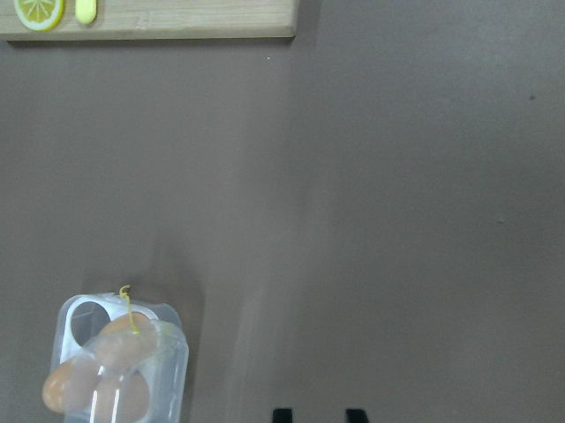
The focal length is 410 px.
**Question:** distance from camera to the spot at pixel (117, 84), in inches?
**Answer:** The spot at pixel (117, 84) sits about 15.6 inches away.

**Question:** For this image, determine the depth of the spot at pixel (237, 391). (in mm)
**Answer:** Approximately 344 millimeters.

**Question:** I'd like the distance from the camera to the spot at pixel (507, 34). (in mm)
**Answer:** 307 millimeters or so.

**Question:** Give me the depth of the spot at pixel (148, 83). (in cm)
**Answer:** Approximately 38.8 centimeters.

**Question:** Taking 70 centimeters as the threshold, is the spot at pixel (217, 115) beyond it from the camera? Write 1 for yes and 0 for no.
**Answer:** 0

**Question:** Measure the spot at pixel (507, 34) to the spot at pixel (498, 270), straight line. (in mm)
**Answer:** I'd say 177 millimeters.

